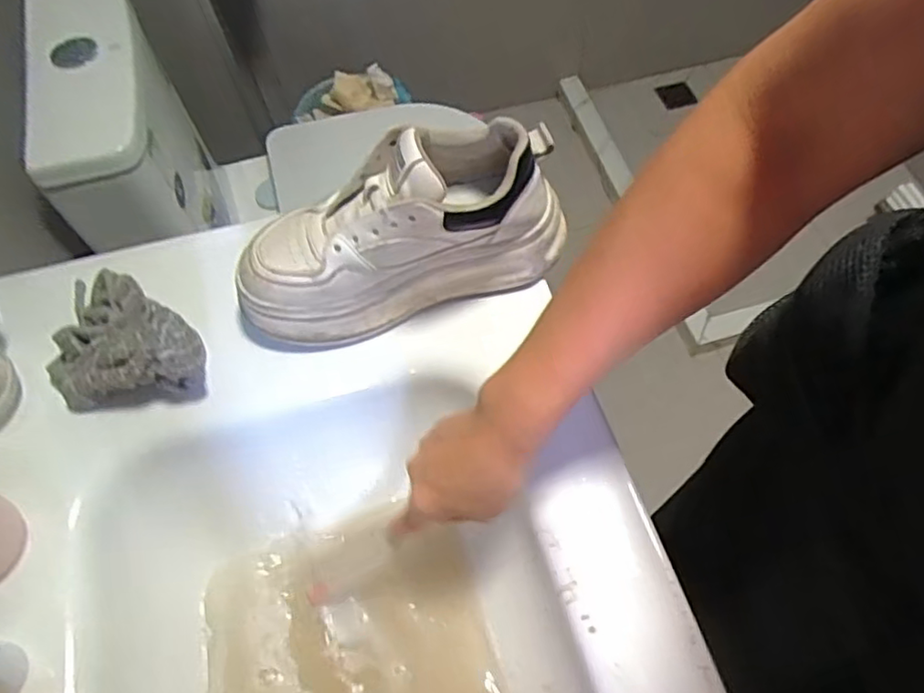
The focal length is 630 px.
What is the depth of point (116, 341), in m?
0.449
